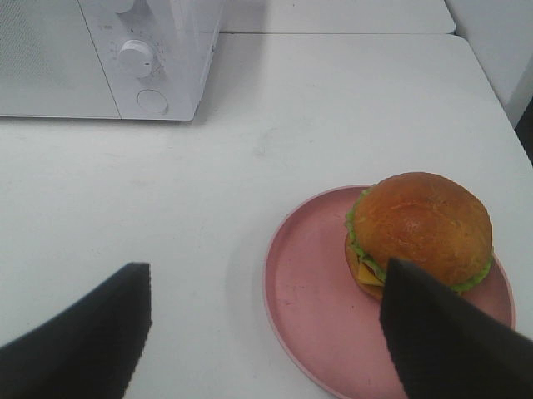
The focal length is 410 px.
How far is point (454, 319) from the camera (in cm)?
8.5
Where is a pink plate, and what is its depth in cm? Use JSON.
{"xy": [316, 300], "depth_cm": 38.1}
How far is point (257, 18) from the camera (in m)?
0.728
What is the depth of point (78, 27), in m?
0.440
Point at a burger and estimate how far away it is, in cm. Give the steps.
Position in the image: (421, 227)
Edges: (346, 238), (491, 231)
Size in the image = sqrt((491 - 346)**2 + (238 - 231)**2) = 145 px
Actual size ~ 11.0 cm
Depth = focal length * actual size / size in the image = 410 * 11.0 / 145 = 31.1 cm
